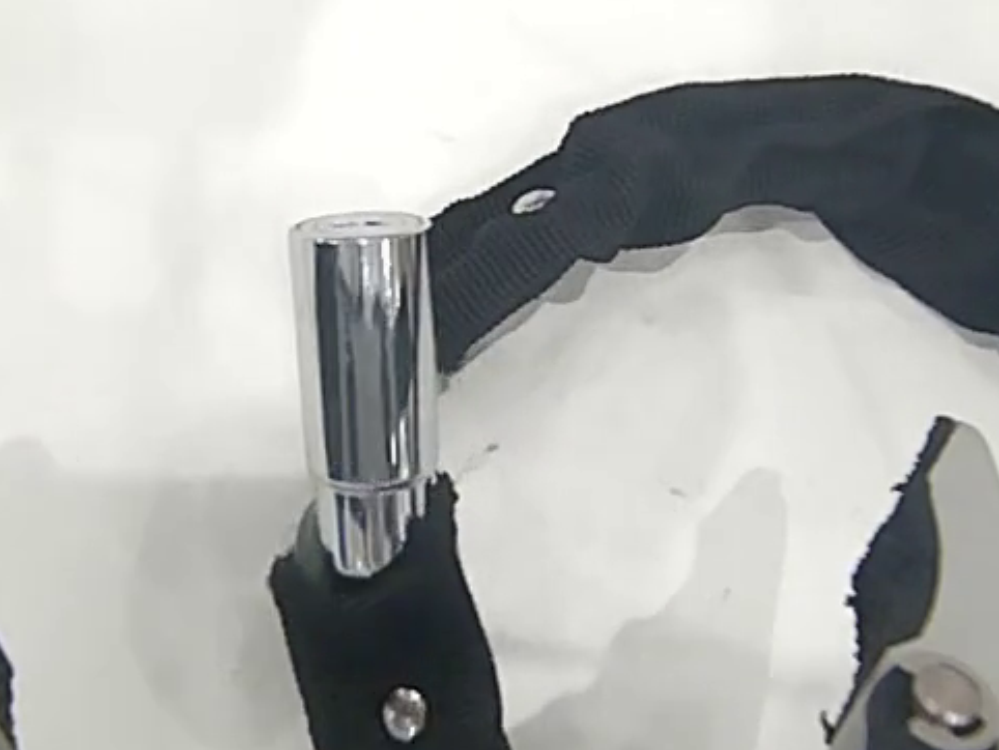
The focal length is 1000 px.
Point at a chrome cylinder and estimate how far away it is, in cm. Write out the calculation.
Pixel: (359, 394)
Endpoints: (358, 212), (379, 572)
Span in the image = sqrt((379 - 358)**2 + (572 - 212)**2) = 361 px
Physical span ~ 4.7 cm
Distance = focal length * physical span / span in the image = 1000 * 4.7 / 361 = 13.0 cm
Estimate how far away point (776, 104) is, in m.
0.160
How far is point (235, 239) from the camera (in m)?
0.171
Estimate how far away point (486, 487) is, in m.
0.164
